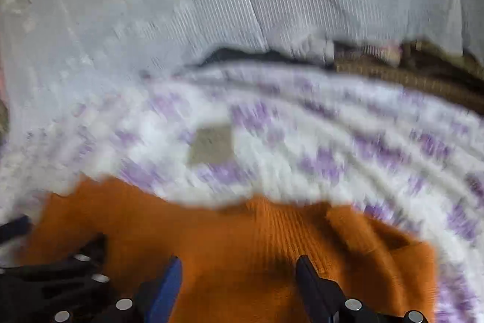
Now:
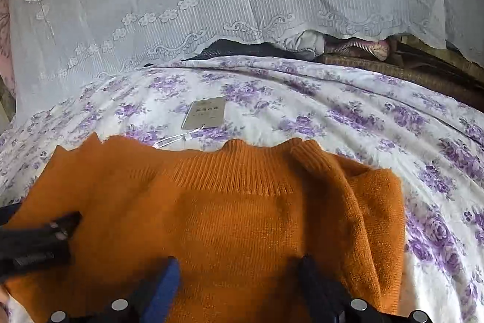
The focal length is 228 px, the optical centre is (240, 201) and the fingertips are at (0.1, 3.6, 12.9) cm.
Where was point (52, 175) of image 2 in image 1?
[49, 232]
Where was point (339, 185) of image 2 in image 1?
[378, 262]
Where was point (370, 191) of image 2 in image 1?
[408, 268]
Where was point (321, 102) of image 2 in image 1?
[342, 131]
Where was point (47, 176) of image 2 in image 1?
[44, 233]
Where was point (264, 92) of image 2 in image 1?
[278, 118]
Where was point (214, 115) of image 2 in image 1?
[222, 149]
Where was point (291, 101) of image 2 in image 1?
[309, 130]
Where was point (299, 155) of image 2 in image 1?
[335, 225]
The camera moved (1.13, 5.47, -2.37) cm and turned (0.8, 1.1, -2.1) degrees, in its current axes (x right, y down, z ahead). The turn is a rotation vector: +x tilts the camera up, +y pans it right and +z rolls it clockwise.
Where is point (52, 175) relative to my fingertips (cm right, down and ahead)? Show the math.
In image 1: (49, 232)
Lens distortion: too large to triangulate
Estimated depth ≈ 18.1 cm
Right of the camera ≈ -20.0 cm
Down from the camera ≈ -2.8 cm
From the fingertips = (right, down, depth) - fingertips = (-20.0, -2.8, 18.1) - (0.1, 3.6, 12.9) = (-20.1, -6.4, 5.2) cm
Between the fingers? no
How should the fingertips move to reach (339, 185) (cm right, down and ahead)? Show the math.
In image 1: (378, 262)
Lens distortion: too large to triangulate
Estimated depth ≈ 13.2 cm
Right of the camera ≈ 6.2 cm
Down from the camera ≈ -1.0 cm
From the fingertips = (right, down, depth) - fingertips = (6.2, -1.0, 13.2) - (0.1, 3.6, 12.9) = (6.1, -4.6, 0.3) cm
Between the fingers? no
